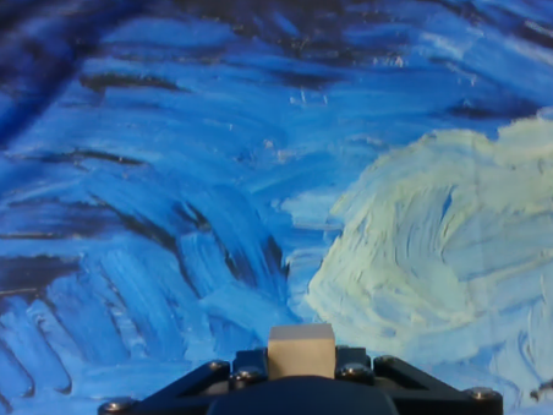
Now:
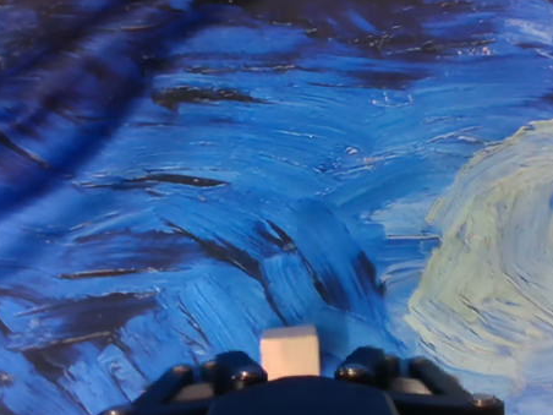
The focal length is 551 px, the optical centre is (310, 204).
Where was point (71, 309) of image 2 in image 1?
[2, 265]
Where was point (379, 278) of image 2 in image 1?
[284, 261]
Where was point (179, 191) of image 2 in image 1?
[104, 168]
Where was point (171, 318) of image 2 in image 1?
[93, 282]
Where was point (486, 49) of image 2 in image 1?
[399, 60]
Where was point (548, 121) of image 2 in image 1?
[449, 132]
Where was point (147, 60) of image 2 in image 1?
[79, 45]
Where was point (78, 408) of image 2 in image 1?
[8, 353]
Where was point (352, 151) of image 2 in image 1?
[268, 144]
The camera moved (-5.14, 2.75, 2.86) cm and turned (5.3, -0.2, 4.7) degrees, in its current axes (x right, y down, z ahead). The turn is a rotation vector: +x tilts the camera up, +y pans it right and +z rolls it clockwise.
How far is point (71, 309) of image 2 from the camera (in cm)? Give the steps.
Match in image 1: (2, 265)
Lens distortion: small
With the camera's turn undone = (2, 265) rotated by (-5.3, 0.2, -4.7) degrees = (8, 343)
Disparity in x = 8 - 71 = -63 px
Pixels from centre = 8 - 310 = -302 px
Depth = (focal length * move right - pixels from centre * move ahead) / disparity = (551 * (-5.14) - (-302) * 2.86) / (-63) = (-2832.14 - (-863.72)) / (-63) = -1968.42 / (-63) = 31.2 cm
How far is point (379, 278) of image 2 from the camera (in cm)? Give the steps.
Match in image 1: (284, 261)
Lens distortion: small
With the camera's turn undone = (284, 261) rotated by (-5.3, 0.2, -4.7) degrees = (293, 315)
Disparity in x = 293 - 379 = -86 px
Pixels from centre = 293 - 310 = -17 px
Depth = (focal length * move right - pixels from centre * move ahead) / disparity = (551 * (-5.14) - (-17) * 2.86) / (-86) = (-2832.14 - (-48.62)) / (-86) = -2783.52 / (-86) = 32.4 cm
